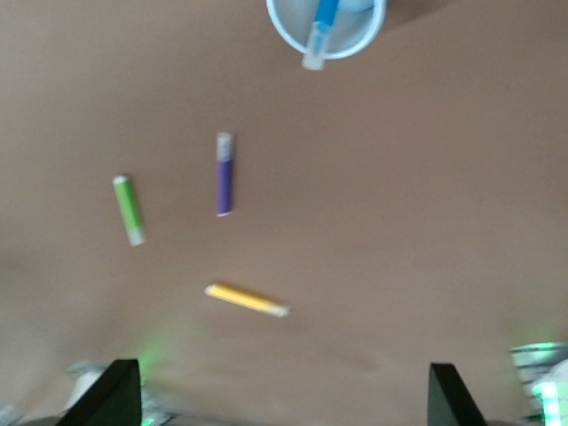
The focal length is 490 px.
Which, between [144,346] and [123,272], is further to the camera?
[144,346]

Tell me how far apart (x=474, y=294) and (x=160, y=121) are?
0.468m

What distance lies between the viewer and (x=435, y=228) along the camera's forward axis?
0.594m

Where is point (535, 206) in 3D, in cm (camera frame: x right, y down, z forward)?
(28.0, -0.7, 52.6)

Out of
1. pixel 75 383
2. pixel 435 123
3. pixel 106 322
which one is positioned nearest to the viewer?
pixel 435 123

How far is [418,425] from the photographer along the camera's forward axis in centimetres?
91.1

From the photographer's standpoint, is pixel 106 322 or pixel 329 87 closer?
pixel 329 87

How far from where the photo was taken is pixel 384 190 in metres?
0.582

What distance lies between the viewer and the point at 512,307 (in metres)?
0.637

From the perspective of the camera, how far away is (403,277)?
669 mm

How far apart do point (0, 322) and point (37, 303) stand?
0.660 ft

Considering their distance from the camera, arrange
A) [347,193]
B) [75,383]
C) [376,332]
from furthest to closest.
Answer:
[75,383]
[376,332]
[347,193]

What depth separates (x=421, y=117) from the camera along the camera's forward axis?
503mm

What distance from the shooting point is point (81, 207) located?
2.636 feet

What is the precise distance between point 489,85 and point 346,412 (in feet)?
2.377

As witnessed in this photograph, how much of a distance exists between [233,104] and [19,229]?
55.1 cm

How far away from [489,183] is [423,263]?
15.6 centimetres

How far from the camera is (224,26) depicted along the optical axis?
0.510 m

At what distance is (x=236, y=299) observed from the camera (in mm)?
813

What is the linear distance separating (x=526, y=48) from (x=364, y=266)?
356 millimetres

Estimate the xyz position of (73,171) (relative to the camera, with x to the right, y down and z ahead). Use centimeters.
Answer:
(-31.1, -6.3, 75.0)

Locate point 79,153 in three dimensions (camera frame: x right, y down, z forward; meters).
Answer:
(-0.290, -0.086, 0.719)

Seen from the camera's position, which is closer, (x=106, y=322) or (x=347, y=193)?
(x=347, y=193)
